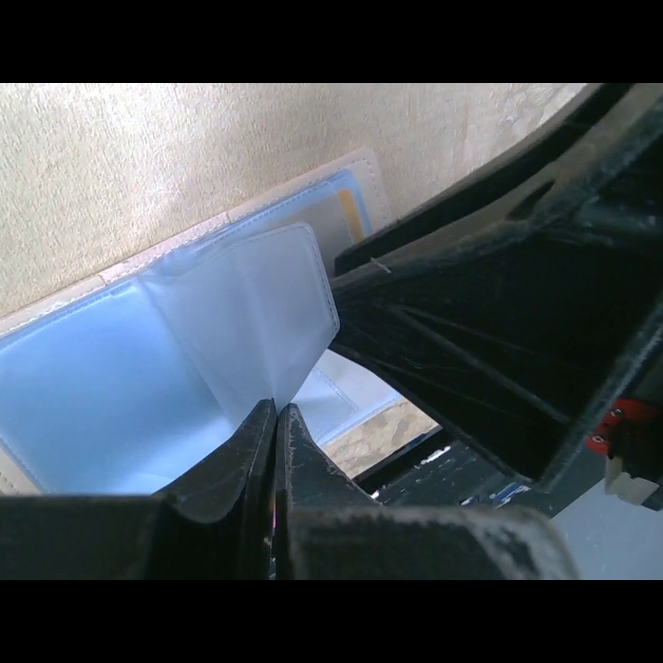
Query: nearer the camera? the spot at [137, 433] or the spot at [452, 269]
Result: the spot at [452, 269]
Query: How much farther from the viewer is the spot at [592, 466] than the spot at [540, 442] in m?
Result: 0.210 m
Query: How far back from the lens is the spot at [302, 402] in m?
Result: 0.183 m
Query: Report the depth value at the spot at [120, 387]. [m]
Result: 0.143 m
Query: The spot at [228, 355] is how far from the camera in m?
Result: 0.149 m
